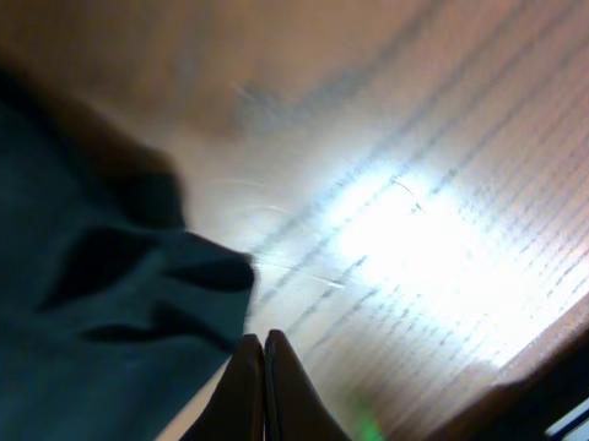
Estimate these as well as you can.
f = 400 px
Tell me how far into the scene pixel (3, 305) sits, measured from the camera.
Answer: The depth of pixel (3, 305) is 15.1 cm.
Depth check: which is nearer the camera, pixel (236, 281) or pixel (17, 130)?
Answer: Between pixel (236, 281) and pixel (17, 130), the one that comes first in depth is pixel (17, 130).
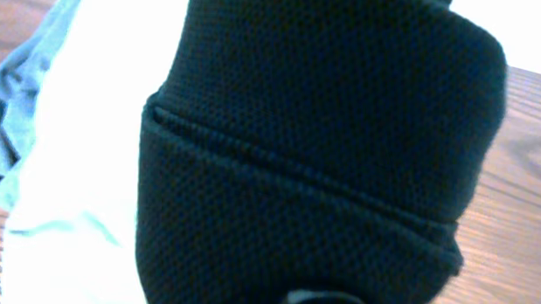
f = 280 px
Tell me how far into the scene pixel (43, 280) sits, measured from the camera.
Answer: The depth of pixel (43, 280) is 20.4 cm.
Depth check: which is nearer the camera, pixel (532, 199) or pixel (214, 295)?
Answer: Between pixel (532, 199) and pixel (214, 295), the one that comes first in depth is pixel (214, 295).
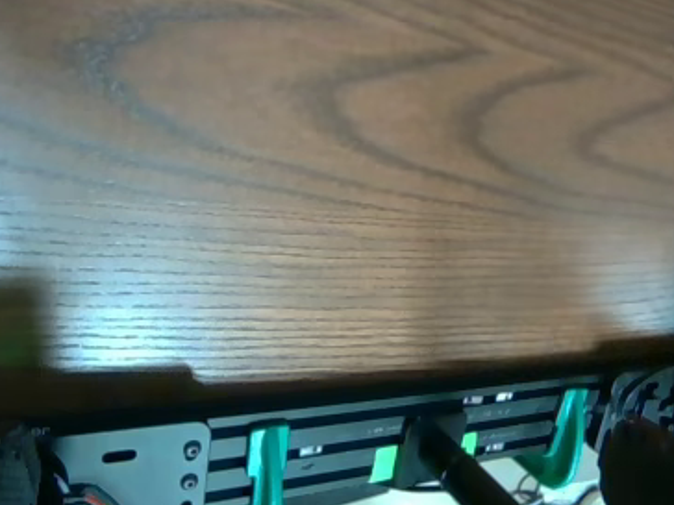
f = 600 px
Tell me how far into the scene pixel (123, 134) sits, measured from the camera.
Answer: The depth of pixel (123, 134) is 27.0 cm.
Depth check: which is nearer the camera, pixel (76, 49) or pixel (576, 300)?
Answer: Between pixel (76, 49) and pixel (576, 300), the one that comes first in depth is pixel (76, 49).
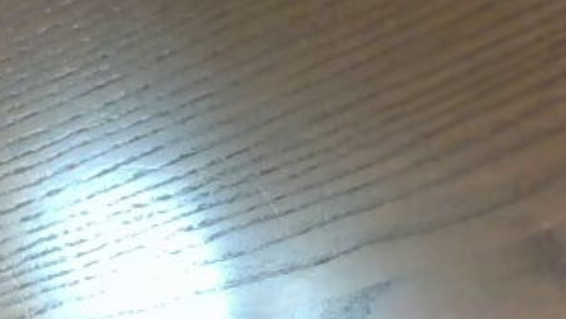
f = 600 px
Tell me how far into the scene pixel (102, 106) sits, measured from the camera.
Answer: The depth of pixel (102, 106) is 18.7 cm.
